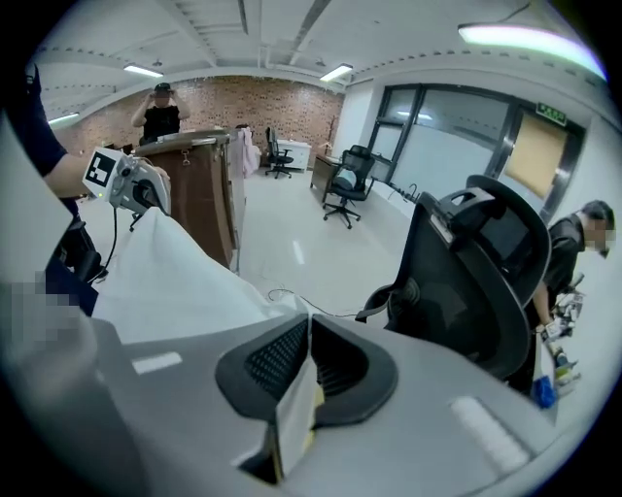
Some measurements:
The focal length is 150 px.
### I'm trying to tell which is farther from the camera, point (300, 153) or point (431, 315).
point (300, 153)

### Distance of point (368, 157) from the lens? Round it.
2.0 m

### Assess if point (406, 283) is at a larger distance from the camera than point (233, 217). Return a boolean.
false

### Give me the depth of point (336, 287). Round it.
1.3 m

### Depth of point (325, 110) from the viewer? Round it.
3.2 m

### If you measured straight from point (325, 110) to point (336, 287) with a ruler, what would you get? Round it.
4.5 m

